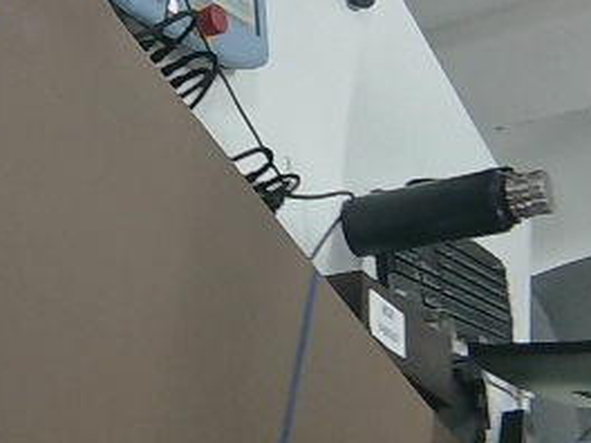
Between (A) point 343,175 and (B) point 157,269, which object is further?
(A) point 343,175

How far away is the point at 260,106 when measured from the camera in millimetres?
1096

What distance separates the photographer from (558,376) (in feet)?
3.81

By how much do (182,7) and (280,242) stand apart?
0.24 metres

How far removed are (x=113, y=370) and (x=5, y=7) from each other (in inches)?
9.15

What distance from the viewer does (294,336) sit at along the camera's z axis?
852mm

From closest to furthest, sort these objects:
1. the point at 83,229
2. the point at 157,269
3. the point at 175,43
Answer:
1. the point at 83,229
2. the point at 157,269
3. the point at 175,43

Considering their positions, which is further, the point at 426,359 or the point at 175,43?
the point at 426,359

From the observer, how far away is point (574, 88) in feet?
8.19

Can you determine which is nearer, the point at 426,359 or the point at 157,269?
the point at 157,269

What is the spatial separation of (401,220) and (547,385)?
25.1 centimetres

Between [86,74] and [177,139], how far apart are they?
104 millimetres

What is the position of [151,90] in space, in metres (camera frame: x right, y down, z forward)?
(-0.103, -0.094, 0.733)

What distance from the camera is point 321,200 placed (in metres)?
1.18

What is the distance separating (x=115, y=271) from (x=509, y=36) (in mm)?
2181

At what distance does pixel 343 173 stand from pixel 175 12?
393 millimetres

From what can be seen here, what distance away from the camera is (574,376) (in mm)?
1154

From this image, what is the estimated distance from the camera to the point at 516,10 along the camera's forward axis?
2.73m

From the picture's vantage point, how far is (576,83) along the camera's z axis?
249.5cm

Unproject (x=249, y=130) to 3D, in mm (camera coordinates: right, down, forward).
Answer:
(-47, -93, 1061)

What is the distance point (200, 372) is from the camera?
2.375 feet

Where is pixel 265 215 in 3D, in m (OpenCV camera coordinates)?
(-0.025, -0.005, 0.848)

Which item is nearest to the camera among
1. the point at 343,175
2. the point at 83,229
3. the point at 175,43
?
the point at 83,229
